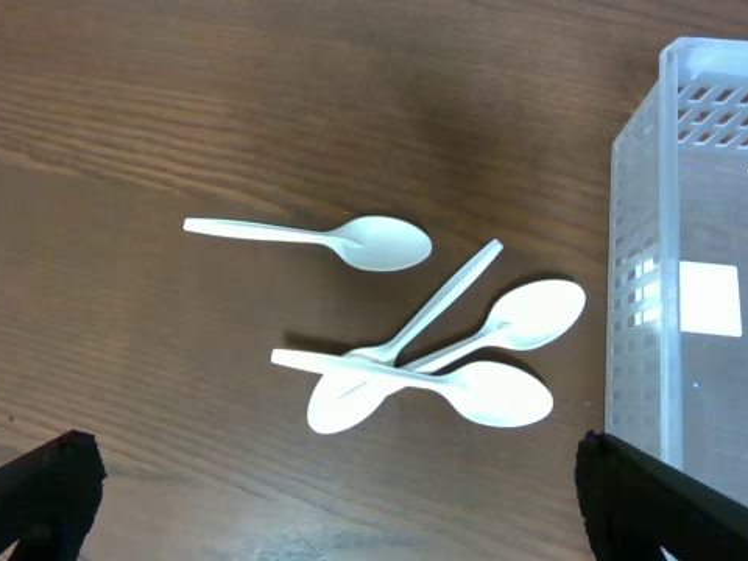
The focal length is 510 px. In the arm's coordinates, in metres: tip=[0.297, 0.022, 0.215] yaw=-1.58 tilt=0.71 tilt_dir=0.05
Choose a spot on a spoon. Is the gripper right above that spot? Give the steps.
Spoon: pixel (379, 242)
Going straight down, the gripper lands at: (349, 428)
Gap right in the image: about 0.020 m
Gap up in the image: about 0.117 m
Image right, in the arm's axes = (cos(yaw), sin(yaw)) = (cos(-1.58), sin(-1.58)) = (-0.009, -1.000)
Image up, in the arm's axes = (-sin(yaw), cos(yaw)) = (1.000, -0.009)
Move = gap right * image right + gap up * image up = 0.020 * (-0.009, -1.000) + 0.117 * (1.000, -0.009) = (0.117, -0.021) m
Target = tip + move = (0.297, 0.022) + (0.117, -0.021) = (0.414, 0.001) m
Length of the move = sqrt(0.117^2 + (-0.021)^2) = 0.119 m
Lined up (within 0.02 m)? 0.119 >= 0.02, so no
